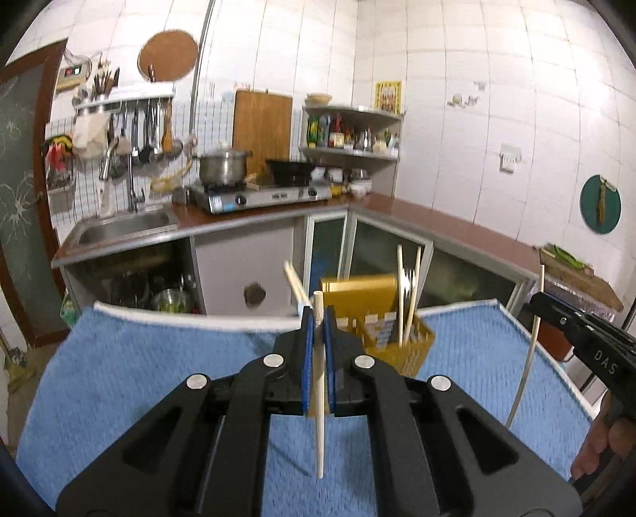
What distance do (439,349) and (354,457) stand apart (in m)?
0.269

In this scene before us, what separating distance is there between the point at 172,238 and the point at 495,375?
103.1 centimetres

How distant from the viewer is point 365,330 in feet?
0.965

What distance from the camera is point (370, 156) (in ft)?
5.127

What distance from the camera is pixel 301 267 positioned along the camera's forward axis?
1.366m

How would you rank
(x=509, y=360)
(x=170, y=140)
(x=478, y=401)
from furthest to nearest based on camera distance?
(x=170, y=140) → (x=509, y=360) → (x=478, y=401)

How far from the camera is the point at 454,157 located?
1.367 metres

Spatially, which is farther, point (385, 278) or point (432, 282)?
point (432, 282)

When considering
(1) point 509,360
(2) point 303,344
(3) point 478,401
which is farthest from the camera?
(1) point 509,360

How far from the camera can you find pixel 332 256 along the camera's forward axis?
1.490 m

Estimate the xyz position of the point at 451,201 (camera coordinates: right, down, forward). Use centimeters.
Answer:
(90.3, -35.6, 146.6)

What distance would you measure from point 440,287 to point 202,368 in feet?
3.734

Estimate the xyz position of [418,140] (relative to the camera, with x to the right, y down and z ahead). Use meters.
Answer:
(0.719, -0.812, 1.526)

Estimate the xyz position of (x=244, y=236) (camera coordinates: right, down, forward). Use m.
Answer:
(-0.337, -0.080, 1.090)

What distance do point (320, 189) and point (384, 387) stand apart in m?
1.327

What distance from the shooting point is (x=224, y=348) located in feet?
1.198

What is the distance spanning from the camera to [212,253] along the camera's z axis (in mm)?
999

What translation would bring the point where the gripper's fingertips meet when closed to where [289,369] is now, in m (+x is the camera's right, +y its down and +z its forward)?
(-0.009, 0.004, -0.056)

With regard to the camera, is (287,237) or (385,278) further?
(287,237)

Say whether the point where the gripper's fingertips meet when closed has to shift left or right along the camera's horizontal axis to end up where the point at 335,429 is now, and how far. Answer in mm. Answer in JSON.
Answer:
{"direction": "right", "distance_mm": 23}

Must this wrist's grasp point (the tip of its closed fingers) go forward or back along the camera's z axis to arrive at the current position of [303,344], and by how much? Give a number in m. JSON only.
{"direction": "back", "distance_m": 0.044}

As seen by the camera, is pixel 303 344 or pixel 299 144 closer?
pixel 303 344

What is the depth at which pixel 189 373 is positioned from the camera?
0.996 ft

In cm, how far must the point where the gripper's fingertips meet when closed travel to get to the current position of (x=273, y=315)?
134.7

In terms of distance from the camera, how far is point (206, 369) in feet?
1.046

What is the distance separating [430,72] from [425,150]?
0.624 meters

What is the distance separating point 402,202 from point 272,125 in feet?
3.432
